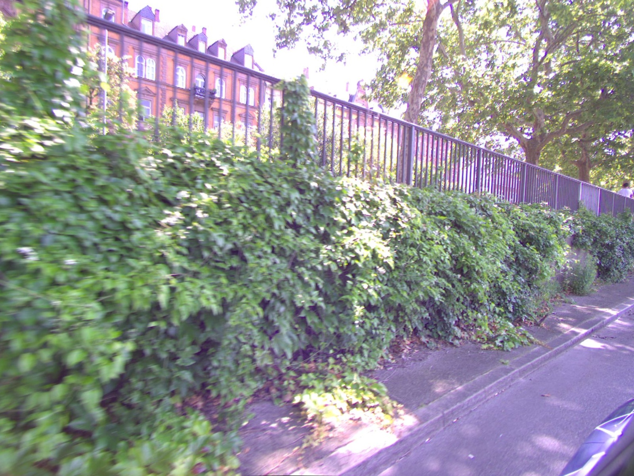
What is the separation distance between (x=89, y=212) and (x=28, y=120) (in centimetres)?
63

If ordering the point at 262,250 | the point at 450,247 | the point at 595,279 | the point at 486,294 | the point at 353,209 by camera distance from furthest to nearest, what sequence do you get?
1. the point at 595,279
2. the point at 486,294
3. the point at 450,247
4. the point at 353,209
5. the point at 262,250

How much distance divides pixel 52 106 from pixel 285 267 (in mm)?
1849

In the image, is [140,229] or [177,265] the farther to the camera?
[177,265]

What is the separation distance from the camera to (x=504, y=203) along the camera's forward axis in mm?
6249

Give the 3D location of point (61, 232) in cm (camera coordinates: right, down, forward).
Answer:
(-116, -2, 172)

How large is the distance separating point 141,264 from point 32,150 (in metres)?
0.78

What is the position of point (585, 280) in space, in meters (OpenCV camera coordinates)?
(5.94, 0.91, 9.14)

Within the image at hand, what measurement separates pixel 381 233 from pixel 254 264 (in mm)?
1802

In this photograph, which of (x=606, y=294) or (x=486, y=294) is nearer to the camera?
(x=486, y=294)

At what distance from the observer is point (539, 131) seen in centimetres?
1553

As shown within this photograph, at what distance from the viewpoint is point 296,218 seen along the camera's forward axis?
3.23 meters

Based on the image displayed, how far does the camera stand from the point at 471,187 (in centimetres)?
623

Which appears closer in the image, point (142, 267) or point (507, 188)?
point (142, 267)

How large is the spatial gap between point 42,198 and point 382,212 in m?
2.98

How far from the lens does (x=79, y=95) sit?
2470mm

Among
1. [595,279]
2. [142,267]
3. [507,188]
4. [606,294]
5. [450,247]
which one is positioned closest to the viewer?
[142,267]

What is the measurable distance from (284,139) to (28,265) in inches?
95.9

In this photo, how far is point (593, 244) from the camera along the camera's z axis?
10879 mm

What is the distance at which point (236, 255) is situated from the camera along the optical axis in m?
2.77

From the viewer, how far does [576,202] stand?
10.4m

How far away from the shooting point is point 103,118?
6.85ft

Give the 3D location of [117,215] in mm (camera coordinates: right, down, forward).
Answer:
(-1089, -116, 2079)
